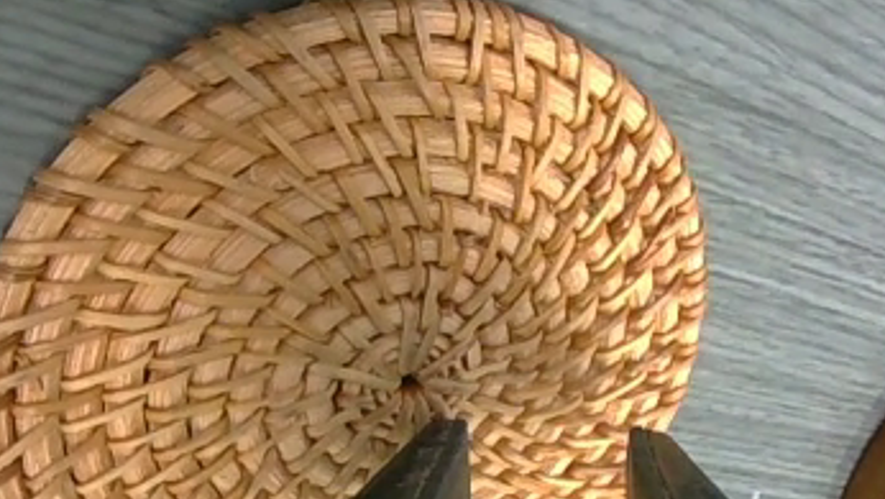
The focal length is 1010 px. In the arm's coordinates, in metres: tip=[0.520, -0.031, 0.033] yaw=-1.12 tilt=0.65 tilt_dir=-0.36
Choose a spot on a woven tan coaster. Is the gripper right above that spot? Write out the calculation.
Woven tan coaster: at (369, 216)
Going straight down, the gripper lands at: (521, 417)
Error right in the picture: about -0.021 m
Error up in the picture: about 0.036 m
Picture right, in the arm's axes = (cos(yaw), sin(yaw)) = (cos(-1.12), sin(-1.12)) = (0.436, -0.900)
Picture up, in the arm's axes = (-sin(yaw), cos(yaw)) = (0.900, 0.436)
Move = error right * picture right + error up * picture up = -0.021 * (0.436, -0.900) + 0.036 * (0.900, 0.436) = (0.023, 0.035) m
Target = tip + move = (0.520, -0.031) + (0.023, 0.035) = (0.543, 0.004) m
Length of the move = sqrt(0.023^2 + 0.035^2) = 0.042 m
Lined up (within 0.02 m)? 0.042 >= 0.02, so no
